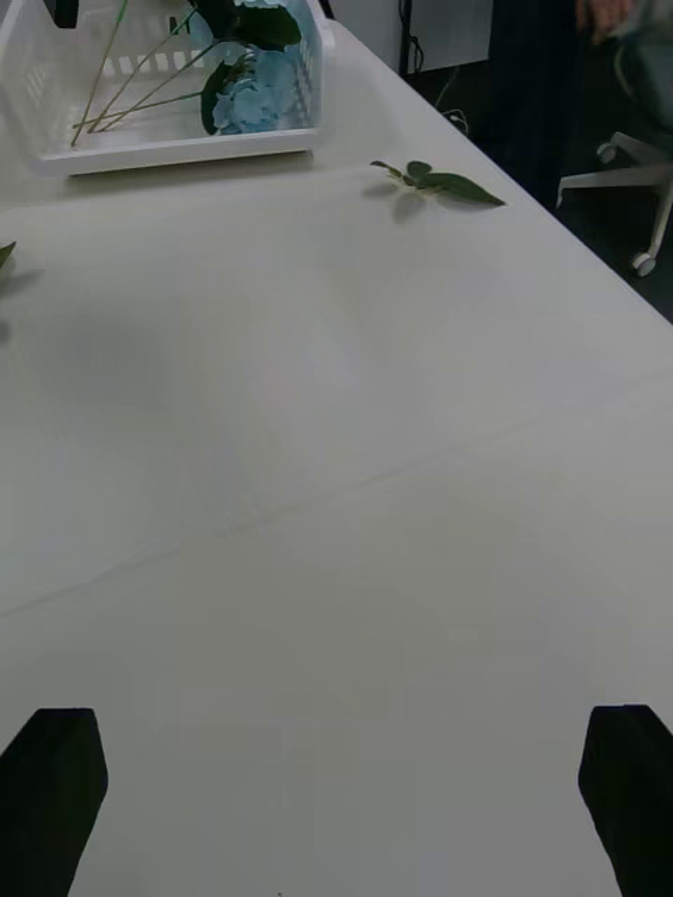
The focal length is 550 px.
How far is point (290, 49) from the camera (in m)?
0.69
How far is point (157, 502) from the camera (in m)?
0.41
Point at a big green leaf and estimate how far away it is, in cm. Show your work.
Location: (258, 25)
Edge pixels: (235, 27), (299, 29)
Apparent span = √((299 - 235)² + (29 - 27)²) = 64 px
Real span ≈ 7.5 cm
Distance from the camera = focal length × real span / apparent span = 550 × 7.5 / 64 = 64.5 cm
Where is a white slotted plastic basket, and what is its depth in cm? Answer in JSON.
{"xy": [45, 81], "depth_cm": 68.2}
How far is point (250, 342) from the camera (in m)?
0.50
